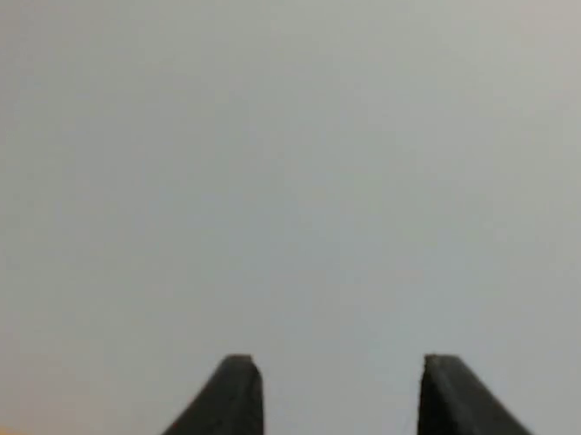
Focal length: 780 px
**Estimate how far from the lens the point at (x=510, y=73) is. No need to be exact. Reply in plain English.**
I'd say 51 centimetres.

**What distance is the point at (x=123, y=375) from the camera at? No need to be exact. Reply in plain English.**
56 centimetres from the camera.

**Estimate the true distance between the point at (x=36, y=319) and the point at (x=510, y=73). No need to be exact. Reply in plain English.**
The distance is about 36 centimetres.

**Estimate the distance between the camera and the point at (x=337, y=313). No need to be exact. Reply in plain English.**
I'd estimate 55 centimetres.

